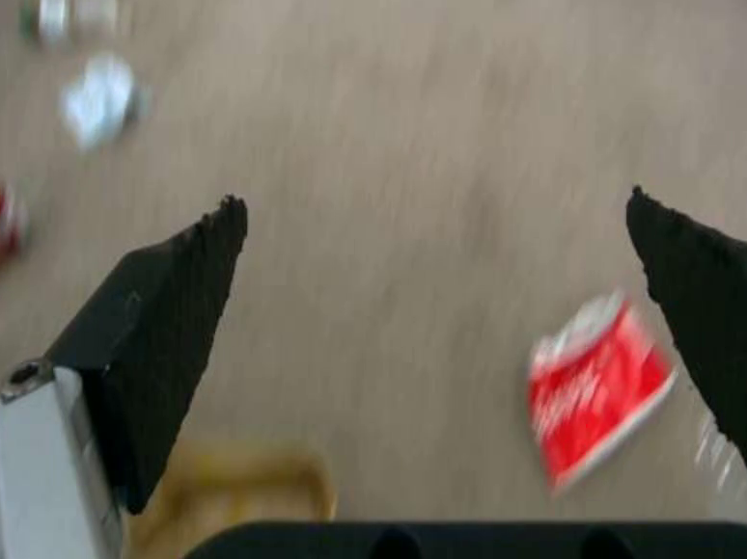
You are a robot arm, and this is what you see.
Q1. Can u tell how long the crushed red can at pixel <601, 376> is
Answer in centimeters. A rough figure will do.
A1. around 15cm

Q2. What's the distance from my viewpoint to the small bottle at pixel <68, 14> (centimeters)? A rough figure will do.
A2. The depth is 78cm.

Q3. Estimate the distance between the camera and the crushed red can at pixel <601, 376>. Answer in centimeters. A rough figure will do.
A3. Close to 47cm.

